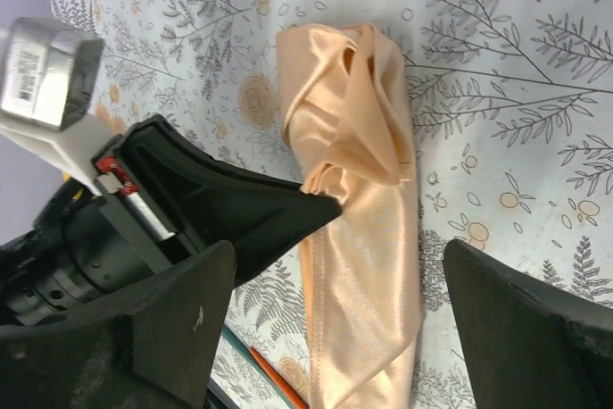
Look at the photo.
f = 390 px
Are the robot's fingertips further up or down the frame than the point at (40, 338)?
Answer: up
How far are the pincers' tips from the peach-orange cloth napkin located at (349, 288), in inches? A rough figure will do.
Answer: 4 in
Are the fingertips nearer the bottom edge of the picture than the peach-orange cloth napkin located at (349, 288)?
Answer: no
